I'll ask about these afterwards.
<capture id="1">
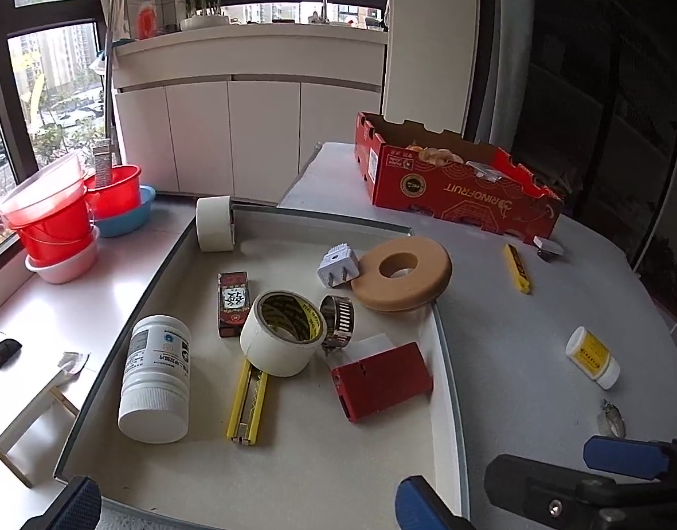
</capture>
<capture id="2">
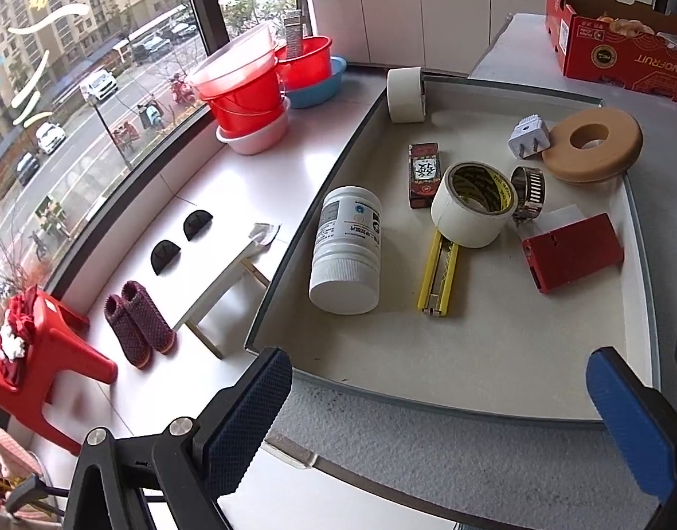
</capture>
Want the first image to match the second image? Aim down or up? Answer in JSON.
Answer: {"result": "down"}
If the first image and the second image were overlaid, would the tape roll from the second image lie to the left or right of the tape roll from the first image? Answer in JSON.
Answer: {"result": "right"}
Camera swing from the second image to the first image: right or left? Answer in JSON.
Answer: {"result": "right"}
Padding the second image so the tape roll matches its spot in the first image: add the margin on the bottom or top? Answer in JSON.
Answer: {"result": "top"}
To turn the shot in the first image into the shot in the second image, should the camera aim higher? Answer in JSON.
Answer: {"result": "no"}
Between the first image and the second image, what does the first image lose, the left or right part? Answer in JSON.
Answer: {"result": "left"}
